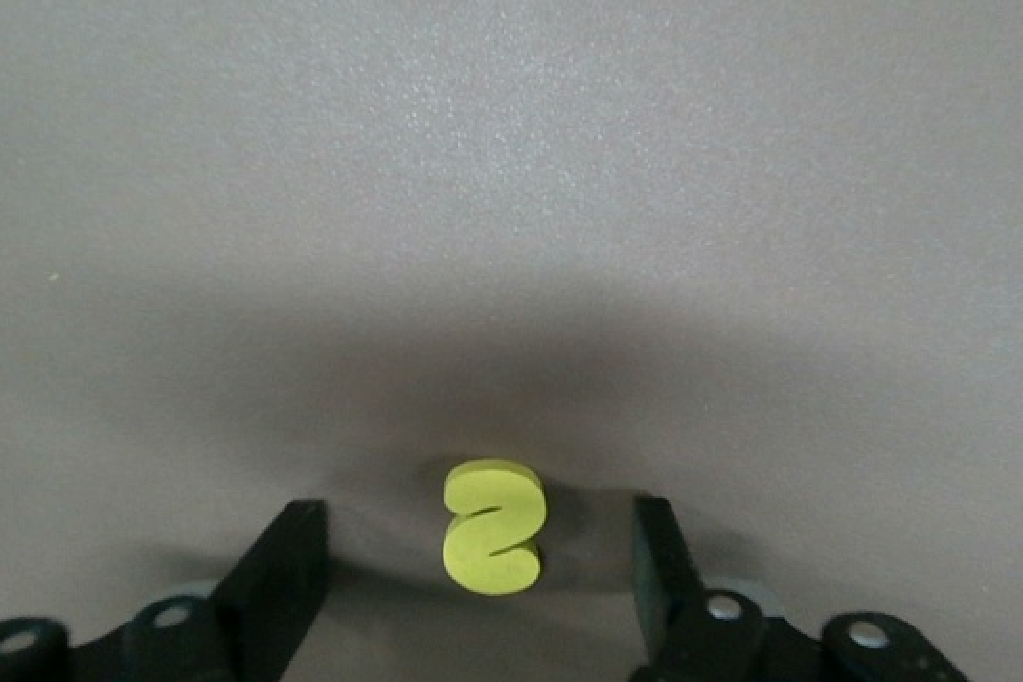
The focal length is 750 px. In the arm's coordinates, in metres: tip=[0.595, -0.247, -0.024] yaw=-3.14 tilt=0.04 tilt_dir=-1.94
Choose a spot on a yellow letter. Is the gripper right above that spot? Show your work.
Yellow letter: at (499, 502)
Where the gripper would land: (476, 528)
Offset right in the image ≈ 0.005 m
Offset up in the image ≈ 0.014 m
Image right, in the arm's axes = (cos(yaw), sin(yaw)) = (cos(-3.14), sin(-3.14)) = (-1.000, -0.002)
Image up, in the arm's axes = (-sin(yaw), cos(yaw)) = (0.002, -1.000)
Move = offset right * image right + offset up * image up = 0.005 * (-1.000, -0.002) + 0.014 * (0.002, -1.000) = (-0.005, -0.014) m
Target = tip + move = (0.595, -0.247) + (-0.005, -0.014) = (0.590, -0.261) m
Distance to move = sqrt((-0.005)^2 + (-0.014)^2) = 0.015 m
Lined up (within 0.02 m)? 0.015 < 0.02, so yes
